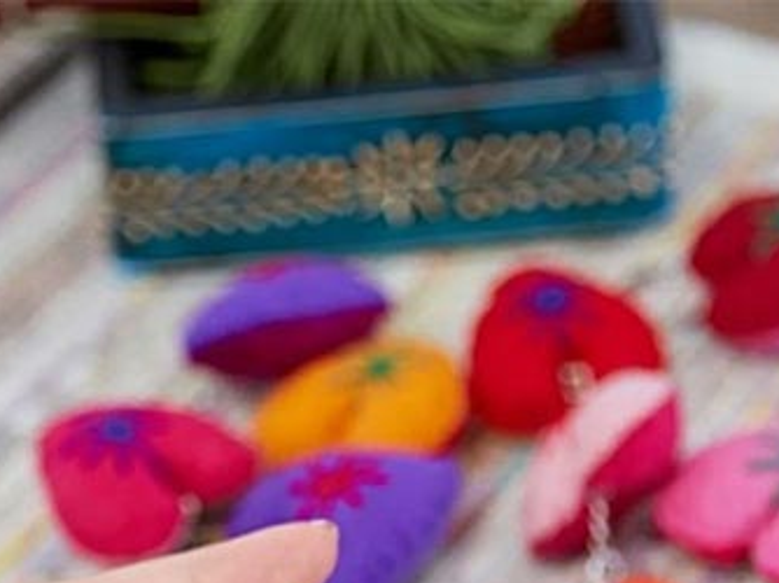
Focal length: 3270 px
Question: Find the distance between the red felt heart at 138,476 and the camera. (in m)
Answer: 0.842

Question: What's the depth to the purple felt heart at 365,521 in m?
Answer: 0.817

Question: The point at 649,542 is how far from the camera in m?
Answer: 0.848

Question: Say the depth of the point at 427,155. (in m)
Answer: 0.942

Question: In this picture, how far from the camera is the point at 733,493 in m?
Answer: 0.825

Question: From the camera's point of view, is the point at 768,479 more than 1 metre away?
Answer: No.

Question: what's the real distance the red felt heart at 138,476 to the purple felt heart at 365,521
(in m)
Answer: 0.064

